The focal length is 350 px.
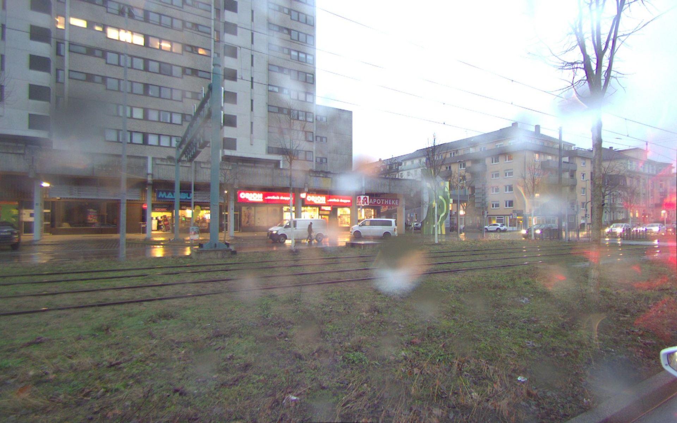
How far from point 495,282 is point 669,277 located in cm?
455

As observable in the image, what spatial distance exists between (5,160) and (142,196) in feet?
36.8

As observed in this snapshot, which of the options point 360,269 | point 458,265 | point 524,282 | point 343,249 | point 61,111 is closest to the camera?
point 524,282

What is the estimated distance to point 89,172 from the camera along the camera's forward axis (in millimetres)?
27010

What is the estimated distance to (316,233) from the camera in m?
30.1

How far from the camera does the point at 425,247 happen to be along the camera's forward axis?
16691 mm

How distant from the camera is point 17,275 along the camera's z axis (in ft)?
26.6

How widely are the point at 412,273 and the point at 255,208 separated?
1350 inches

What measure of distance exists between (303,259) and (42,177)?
28064mm

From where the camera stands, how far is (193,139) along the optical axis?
19723mm

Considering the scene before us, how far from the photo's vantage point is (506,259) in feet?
39.4

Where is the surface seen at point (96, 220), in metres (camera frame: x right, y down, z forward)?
(-25.05, 0.68, 35.55)

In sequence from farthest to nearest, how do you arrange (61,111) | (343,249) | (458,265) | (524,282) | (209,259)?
(61,111) → (343,249) → (209,259) → (458,265) → (524,282)

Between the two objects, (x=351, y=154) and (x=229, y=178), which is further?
(x=351, y=154)

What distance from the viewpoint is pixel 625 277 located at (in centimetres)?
823

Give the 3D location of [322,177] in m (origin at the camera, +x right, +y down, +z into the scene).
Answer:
(-2.05, -3.82, 37.28)

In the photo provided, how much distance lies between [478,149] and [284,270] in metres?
68.2

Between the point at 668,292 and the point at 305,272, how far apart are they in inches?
294

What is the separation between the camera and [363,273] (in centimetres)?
871

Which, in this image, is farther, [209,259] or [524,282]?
[209,259]

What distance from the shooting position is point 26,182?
100ft

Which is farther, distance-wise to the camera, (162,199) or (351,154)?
(351,154)

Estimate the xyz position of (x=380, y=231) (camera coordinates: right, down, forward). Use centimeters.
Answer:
(390, 161, 3456)
